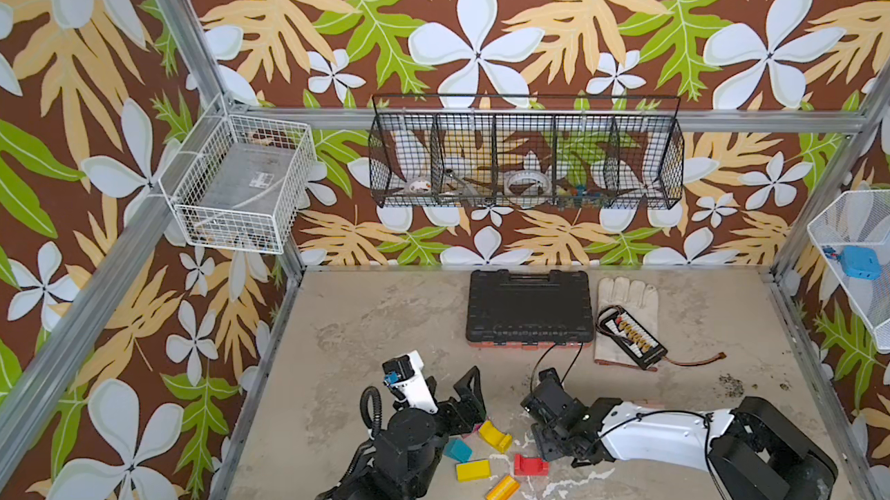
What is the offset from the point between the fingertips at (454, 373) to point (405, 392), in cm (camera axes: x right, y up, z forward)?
-5.3, -1.3, -11.0
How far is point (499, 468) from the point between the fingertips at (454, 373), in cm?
22.6
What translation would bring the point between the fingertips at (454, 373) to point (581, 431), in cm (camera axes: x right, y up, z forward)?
18.4, -6.6, -11.6
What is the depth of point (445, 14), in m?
0.819
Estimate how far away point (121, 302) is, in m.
0.661
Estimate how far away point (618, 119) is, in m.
0.925
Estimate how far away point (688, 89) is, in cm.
92.1
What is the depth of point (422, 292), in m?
1.190
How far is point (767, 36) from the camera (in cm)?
85.2
